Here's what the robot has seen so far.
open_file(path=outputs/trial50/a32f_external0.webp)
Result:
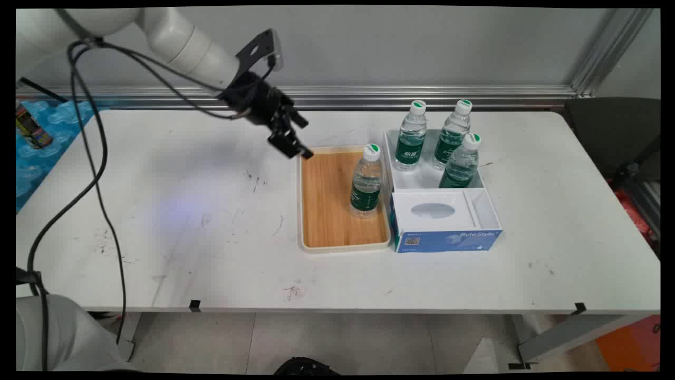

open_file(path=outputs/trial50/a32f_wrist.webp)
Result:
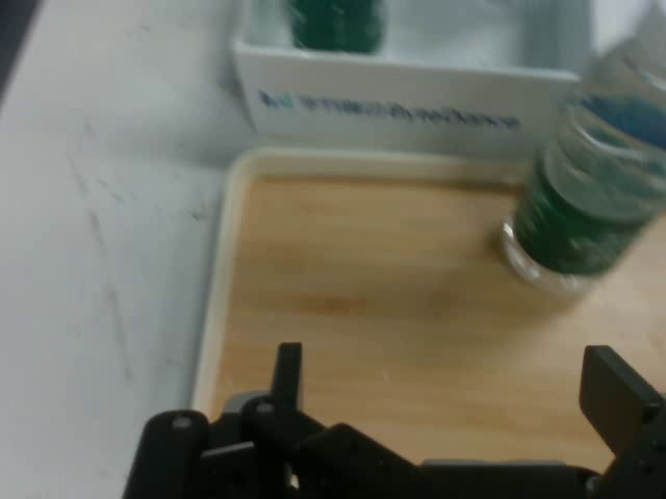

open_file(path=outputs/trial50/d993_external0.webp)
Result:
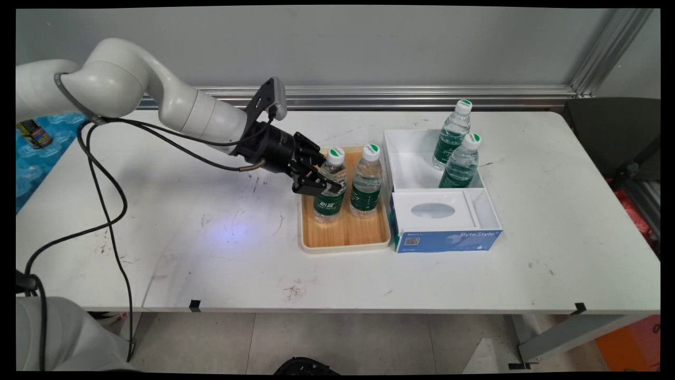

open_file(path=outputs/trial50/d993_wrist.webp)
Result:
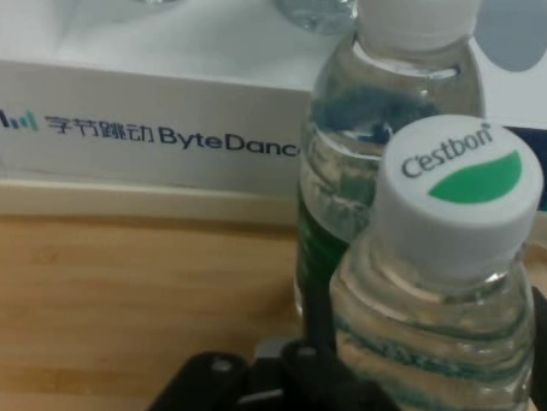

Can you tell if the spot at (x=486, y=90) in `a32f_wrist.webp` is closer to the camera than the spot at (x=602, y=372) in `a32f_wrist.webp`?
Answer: no
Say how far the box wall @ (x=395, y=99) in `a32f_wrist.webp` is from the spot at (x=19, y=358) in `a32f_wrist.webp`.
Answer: about 0.262 m
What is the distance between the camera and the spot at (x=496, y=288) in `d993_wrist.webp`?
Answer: about 0.154 m
